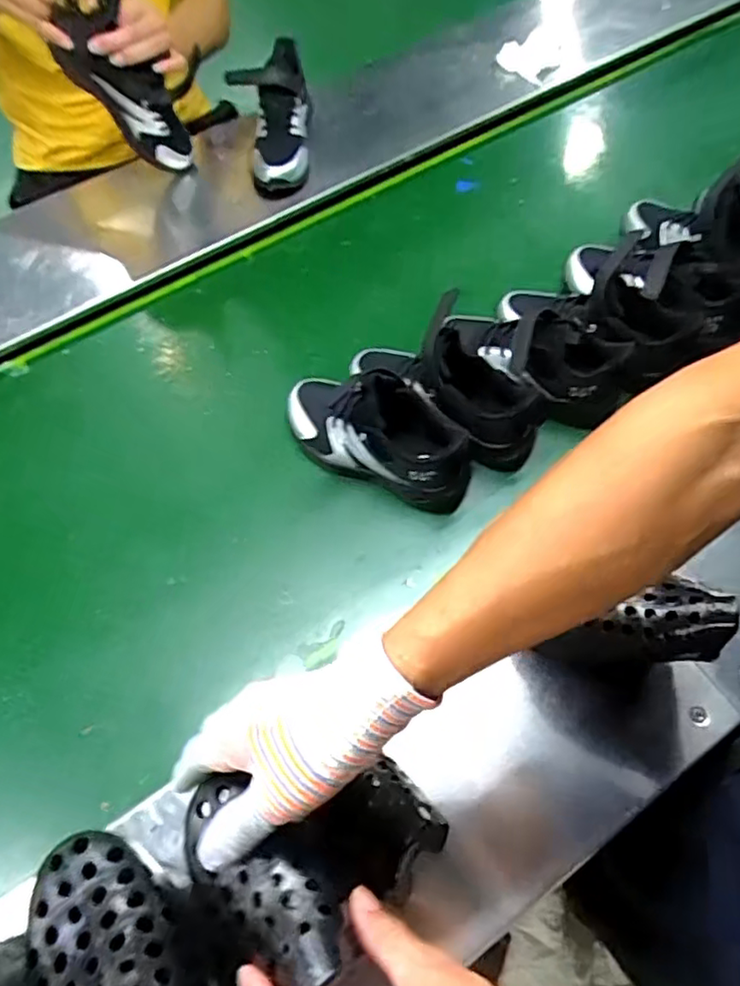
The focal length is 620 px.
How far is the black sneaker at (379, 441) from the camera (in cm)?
65.5
